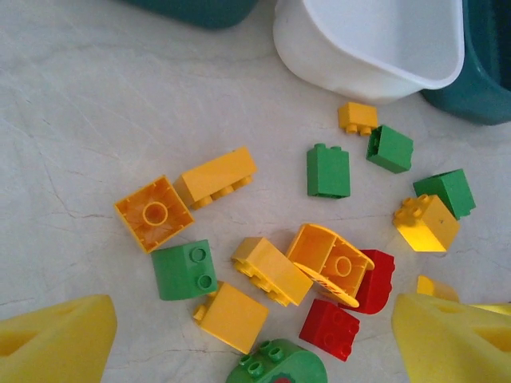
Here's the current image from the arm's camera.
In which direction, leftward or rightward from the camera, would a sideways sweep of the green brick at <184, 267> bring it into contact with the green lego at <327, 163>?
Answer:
rightward
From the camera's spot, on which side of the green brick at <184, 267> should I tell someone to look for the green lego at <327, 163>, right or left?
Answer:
right
